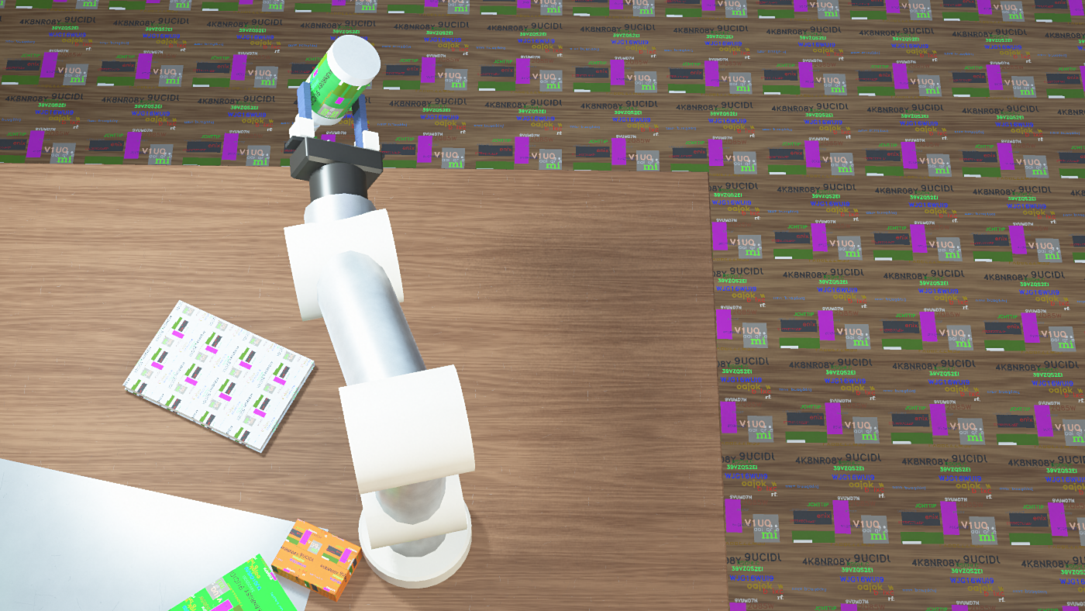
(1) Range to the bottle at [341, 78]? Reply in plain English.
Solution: About 2.06 m from the camera.
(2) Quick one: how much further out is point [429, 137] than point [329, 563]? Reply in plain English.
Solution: About 1.46 m further away.
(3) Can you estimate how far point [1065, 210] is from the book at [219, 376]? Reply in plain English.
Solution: It comes to 1.98 m.
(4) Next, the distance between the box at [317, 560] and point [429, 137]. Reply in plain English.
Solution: The distance is about 1.61 m.
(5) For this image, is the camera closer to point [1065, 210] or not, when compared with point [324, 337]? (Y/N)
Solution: N
